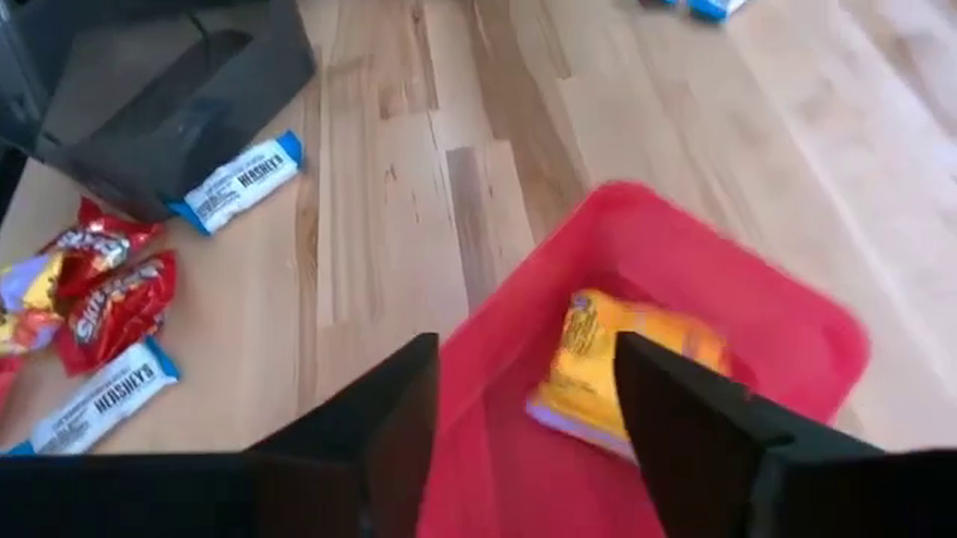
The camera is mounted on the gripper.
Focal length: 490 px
- by how far is the yellow candy at column 592, row 356 above or below the gripper axis in the wrist cam image
- 55 millimetres down
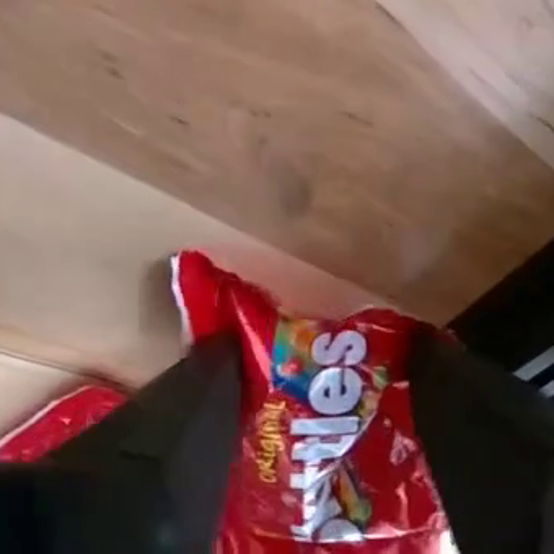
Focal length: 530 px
- by how far is the red packet at column 316, row 408 above or below the gripper axis in the wrist cam image
- 9 millimetres down
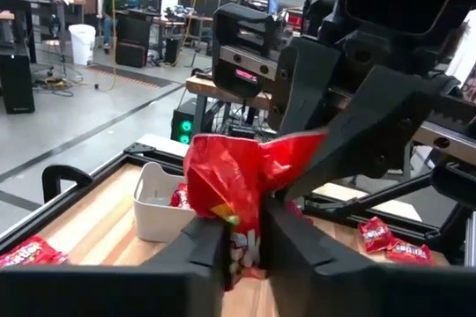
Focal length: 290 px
- by how far is the shiny red crinkled candy packet at column 240, row 180 above or below the gripper axis in the wrist cam image
- 18 millimetres up
